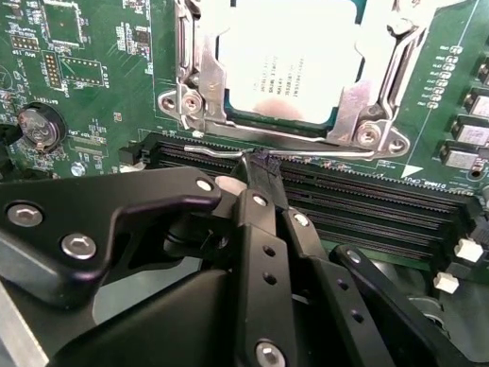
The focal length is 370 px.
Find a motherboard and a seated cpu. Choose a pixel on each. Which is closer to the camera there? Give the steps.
Motherboard: pixel (89, 75), depth ≈ 16.1 cm
Seated cpu: pixel (293, 52), depth ≈ 12.6 cm
Comparison: 12.6 < 16.1
Closer to the camera: seated cpu
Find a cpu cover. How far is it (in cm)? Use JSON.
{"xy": [199, 75], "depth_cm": 14.1}
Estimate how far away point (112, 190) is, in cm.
9.2
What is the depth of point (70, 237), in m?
0.073
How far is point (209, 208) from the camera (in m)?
0.110
